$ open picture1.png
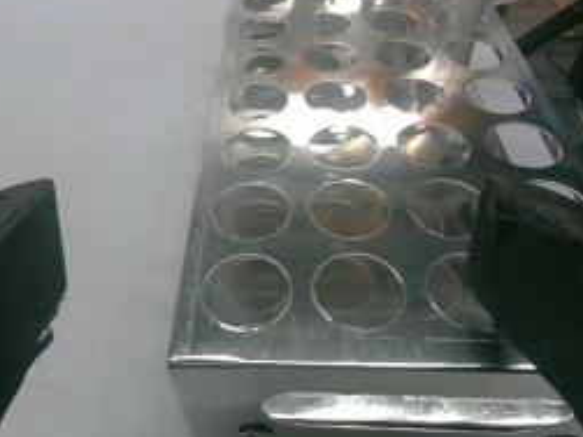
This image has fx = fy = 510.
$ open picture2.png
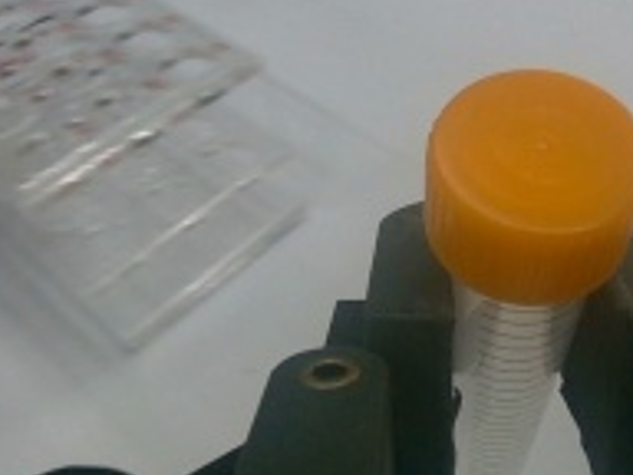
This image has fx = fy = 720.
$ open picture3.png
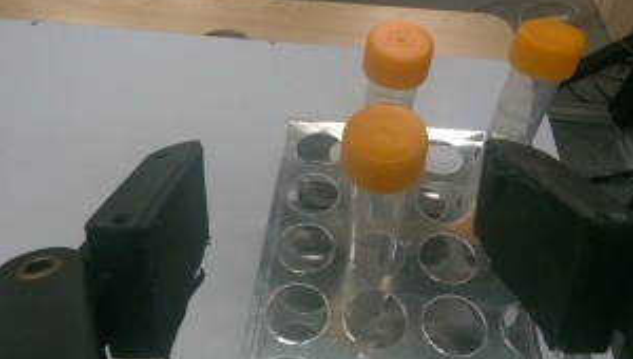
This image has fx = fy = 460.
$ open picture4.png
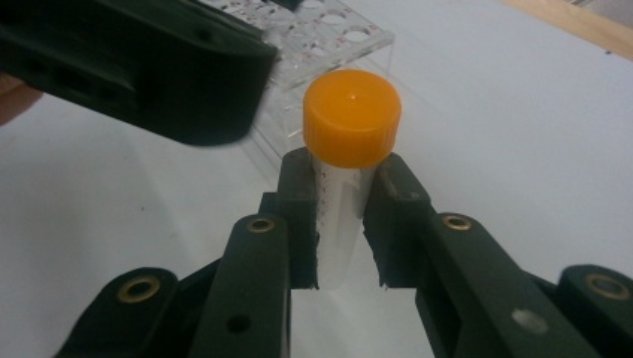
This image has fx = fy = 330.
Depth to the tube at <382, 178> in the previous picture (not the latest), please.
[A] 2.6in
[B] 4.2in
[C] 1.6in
B
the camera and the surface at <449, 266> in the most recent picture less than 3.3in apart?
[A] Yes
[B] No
A
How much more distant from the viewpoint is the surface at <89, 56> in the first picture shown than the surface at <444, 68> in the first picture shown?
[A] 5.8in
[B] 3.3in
A
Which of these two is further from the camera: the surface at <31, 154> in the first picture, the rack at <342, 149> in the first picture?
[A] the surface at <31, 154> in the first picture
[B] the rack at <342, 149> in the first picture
A
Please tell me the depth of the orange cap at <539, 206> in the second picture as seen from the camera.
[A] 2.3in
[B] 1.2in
A
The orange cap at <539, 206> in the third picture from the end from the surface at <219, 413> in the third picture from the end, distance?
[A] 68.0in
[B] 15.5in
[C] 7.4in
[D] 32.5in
C
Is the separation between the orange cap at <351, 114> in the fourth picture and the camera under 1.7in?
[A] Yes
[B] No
B
